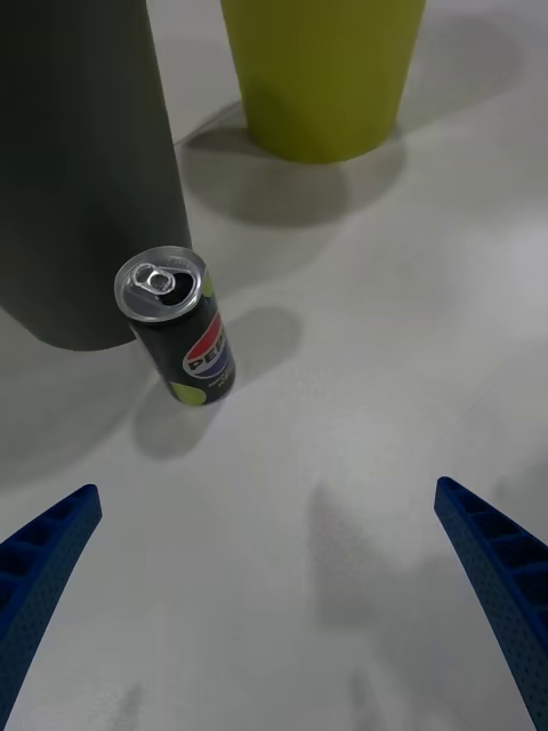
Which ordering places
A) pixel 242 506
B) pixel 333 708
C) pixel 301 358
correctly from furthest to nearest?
1. pixel 301 358
2. pixel 242 506
3. pixel 333 708

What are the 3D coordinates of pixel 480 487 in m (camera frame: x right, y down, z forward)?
(0.128, 0.073, 0.275)

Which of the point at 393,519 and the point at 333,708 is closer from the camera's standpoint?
the point at 333,708

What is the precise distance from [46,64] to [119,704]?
12.02 inches

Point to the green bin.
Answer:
[320, 74]

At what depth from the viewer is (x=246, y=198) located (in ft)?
1.393

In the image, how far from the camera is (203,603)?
0.255 metres

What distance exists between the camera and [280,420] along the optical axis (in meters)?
0.308

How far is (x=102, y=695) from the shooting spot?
0.778ft

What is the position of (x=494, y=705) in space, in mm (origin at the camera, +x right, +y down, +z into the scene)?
(111, 168, 222)

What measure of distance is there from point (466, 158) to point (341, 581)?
0.396 metres

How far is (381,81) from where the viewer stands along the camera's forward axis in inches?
15.05

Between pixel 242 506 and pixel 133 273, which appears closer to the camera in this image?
pixel 133 273

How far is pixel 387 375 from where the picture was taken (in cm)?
31.9

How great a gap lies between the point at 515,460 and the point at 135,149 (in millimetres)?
292

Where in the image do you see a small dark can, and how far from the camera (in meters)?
[179,327], 0.240 meters

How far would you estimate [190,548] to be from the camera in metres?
0.271

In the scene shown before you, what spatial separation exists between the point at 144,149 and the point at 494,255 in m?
0.281

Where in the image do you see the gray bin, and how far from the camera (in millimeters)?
[80,171], 225 millimeters

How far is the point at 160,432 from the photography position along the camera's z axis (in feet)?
1.021
